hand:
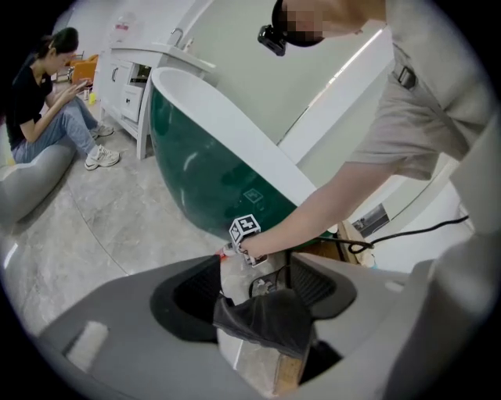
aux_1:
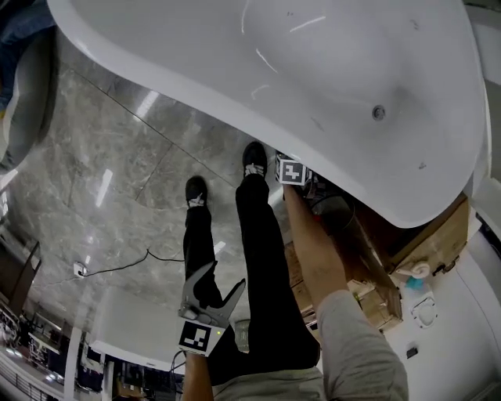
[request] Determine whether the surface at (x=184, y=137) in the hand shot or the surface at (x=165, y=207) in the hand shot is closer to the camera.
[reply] The surface at (x=184, y=137) in the hand shot.
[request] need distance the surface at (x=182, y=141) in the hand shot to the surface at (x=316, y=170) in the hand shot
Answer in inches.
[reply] 43.2 inches.
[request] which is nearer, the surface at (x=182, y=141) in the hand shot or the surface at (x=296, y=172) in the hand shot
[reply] The surface at (x=182, y=141) in the hand shot.
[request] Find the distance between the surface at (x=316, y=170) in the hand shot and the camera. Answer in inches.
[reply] 40.2 inches.
